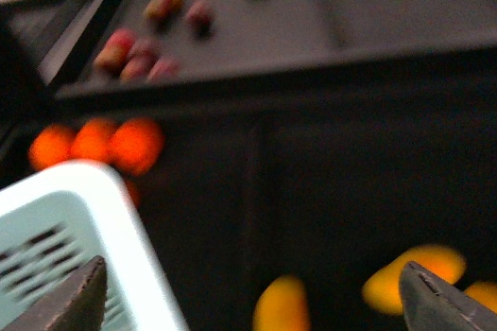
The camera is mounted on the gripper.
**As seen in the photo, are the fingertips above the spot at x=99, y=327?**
yes

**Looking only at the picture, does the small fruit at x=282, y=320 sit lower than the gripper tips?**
yes

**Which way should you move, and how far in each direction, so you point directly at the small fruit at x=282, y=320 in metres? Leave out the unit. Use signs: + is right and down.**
(+0.069, +0.327)

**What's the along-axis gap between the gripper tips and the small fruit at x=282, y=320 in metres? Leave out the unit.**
0.264

